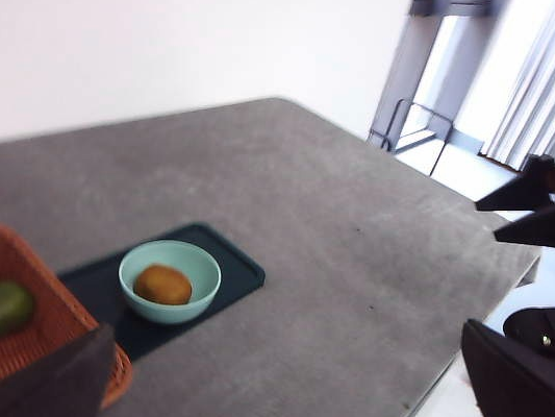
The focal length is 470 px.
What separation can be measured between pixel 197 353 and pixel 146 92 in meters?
0.643

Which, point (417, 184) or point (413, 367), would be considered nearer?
point (413, 367)

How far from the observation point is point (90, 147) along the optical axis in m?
0.884

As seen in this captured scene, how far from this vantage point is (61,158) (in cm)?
83.4

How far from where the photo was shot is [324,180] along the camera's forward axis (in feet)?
3.229

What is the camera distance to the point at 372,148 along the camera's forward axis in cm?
117.8

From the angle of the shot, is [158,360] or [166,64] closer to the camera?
[158,360]

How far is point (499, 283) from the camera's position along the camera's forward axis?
82.2 centimetres

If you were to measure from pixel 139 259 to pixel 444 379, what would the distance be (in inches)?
16.72

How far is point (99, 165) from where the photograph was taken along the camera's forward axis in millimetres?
845

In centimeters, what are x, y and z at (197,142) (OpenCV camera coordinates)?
(-16.7, -13.8, 99.8)

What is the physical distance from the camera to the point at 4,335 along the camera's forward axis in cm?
49.6

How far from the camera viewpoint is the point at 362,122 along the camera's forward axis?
1869 mm

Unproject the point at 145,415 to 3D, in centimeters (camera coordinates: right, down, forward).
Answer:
(-13.4, 21.0, 48.0)

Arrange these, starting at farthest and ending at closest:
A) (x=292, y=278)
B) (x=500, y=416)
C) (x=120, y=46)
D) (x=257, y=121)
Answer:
(x=257, y=121)
(x=120, y=46)
(x=292, y=278)
(x=500, y=416)

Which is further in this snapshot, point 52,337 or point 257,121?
point 257,121

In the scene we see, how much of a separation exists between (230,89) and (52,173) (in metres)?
0.535

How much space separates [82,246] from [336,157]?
610mm

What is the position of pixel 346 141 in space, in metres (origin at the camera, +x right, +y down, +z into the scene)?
(0.172, -0.168, 1.179)

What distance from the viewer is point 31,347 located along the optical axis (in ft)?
1.658

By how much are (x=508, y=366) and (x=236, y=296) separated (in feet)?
1.867

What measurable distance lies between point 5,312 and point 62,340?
6.2 cm

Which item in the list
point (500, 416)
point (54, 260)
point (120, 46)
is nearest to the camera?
point (500, 416)
